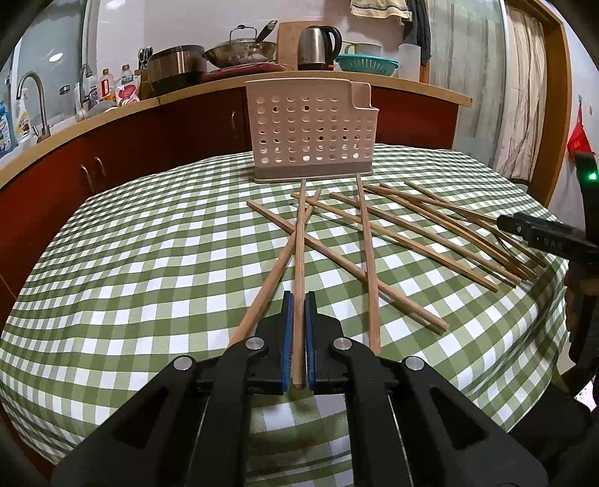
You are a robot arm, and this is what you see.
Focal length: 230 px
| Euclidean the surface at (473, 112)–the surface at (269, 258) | 180.4 cm. |
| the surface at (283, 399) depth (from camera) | 10.4 cm. |
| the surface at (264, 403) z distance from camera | 10.1 cm. |
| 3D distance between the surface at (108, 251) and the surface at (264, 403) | 24.4 cm. |
